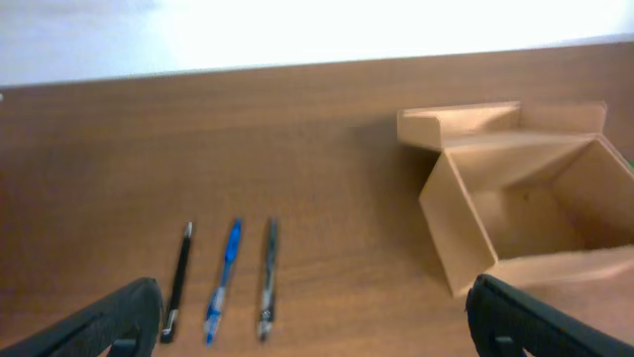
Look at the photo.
(1) False or true: from the camera, it is false that the grey pen near <267, 316> is right of the black pen near <168, 331>?
Solution: False.
(2) Splitting the image with a vertical line between the grey pen near <267, 316> and the black pen near <168, 331>, is the black pen near <168, 331> in the right or left part?
Solution: Left.
(3) When adding a border on one side to centre the blue pen near <214, 310>, which side gets the border, left or right?
Solution: Left.
(4) Gust hitting the cardboard near <527, 194> on its centre-facing side: would it move left or right in the photo?
Solution: Right.
